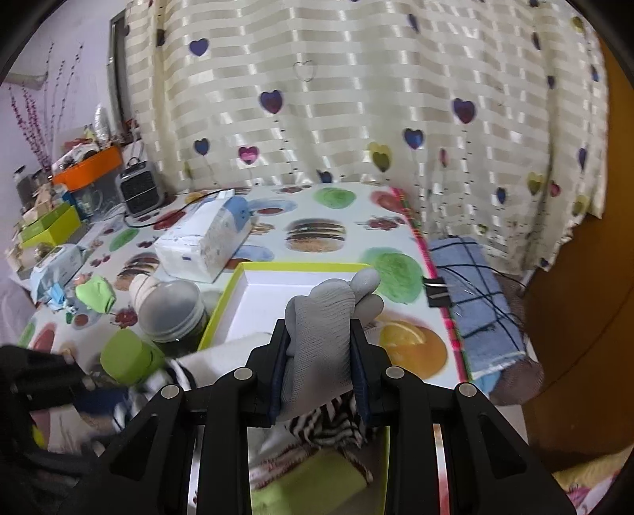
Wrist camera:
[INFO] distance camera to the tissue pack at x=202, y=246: 26.4 centimetres
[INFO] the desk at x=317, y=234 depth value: 37.4 centimetres
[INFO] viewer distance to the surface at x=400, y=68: 34.1 centimetres
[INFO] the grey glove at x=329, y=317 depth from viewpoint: 10.1 centimetres
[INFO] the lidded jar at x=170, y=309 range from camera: 18.6 centimetres
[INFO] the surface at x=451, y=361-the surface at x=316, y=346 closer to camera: the surface at x=316, y=346
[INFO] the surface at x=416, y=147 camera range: 43.0 centimetres
